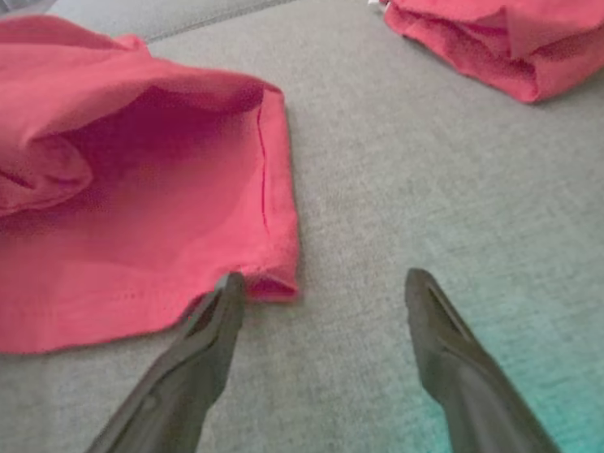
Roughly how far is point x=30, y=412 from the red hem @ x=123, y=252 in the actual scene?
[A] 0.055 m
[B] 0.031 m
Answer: [A]
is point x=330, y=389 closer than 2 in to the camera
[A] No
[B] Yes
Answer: [A]
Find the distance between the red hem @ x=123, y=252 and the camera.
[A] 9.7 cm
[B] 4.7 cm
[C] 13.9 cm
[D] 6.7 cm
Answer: [C]
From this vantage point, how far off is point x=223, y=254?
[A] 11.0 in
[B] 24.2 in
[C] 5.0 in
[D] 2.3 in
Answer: [C]
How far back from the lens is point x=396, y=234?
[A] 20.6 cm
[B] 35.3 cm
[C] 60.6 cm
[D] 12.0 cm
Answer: [D]
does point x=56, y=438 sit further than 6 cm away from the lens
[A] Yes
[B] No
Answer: [A]
